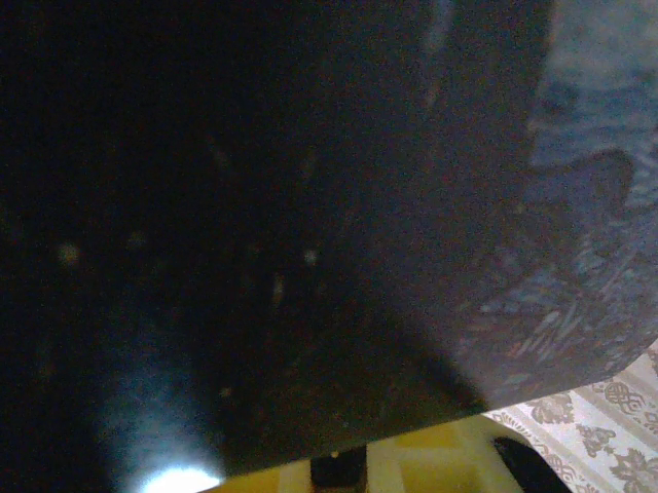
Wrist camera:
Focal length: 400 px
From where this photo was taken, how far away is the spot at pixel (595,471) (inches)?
Around 21.6in.
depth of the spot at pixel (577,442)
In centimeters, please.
Around 56.1cm.
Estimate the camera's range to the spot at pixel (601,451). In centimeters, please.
Around 54.6cm.
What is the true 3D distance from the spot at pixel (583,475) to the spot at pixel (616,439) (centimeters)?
Around 7.0cm.
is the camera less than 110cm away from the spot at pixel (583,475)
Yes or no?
Yes.
